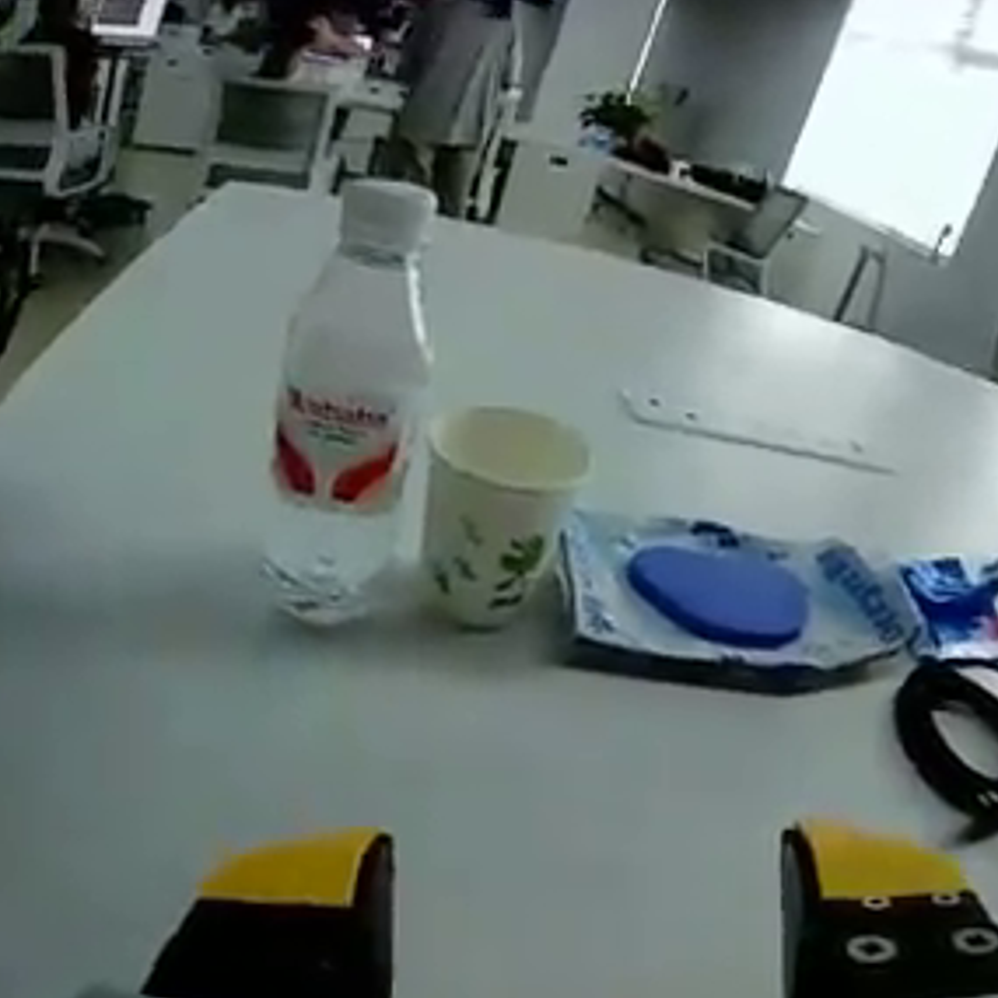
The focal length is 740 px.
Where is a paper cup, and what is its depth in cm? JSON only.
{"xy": [509, 527], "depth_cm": 28.9}
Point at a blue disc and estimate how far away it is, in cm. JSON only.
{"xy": [726, 597], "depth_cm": 38.7}
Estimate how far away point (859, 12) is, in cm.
371.0
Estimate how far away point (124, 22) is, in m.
2.169
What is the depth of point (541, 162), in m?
3.019
